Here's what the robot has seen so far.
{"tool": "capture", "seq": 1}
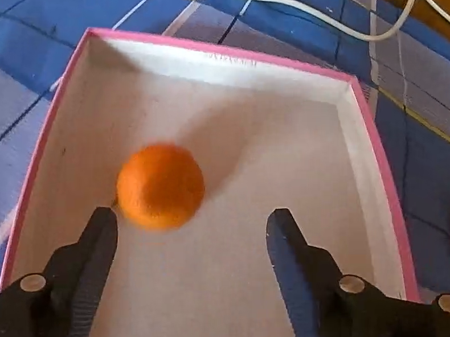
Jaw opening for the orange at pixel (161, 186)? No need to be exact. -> 41 mm.
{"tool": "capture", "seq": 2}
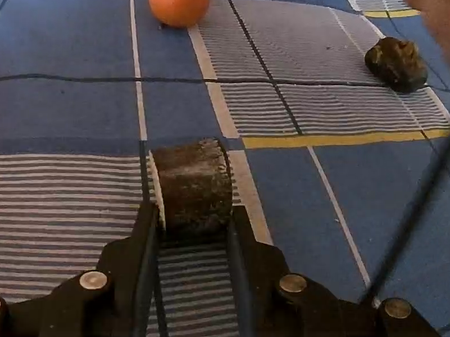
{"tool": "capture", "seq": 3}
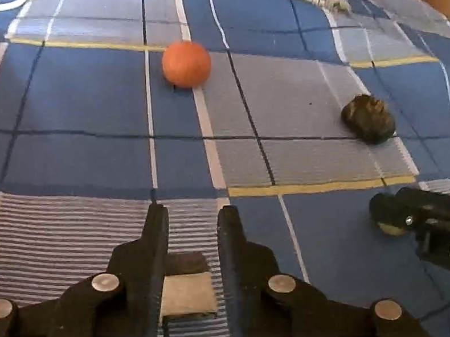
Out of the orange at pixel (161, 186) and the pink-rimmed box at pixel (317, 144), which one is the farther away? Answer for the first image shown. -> The pink-rimmed box.
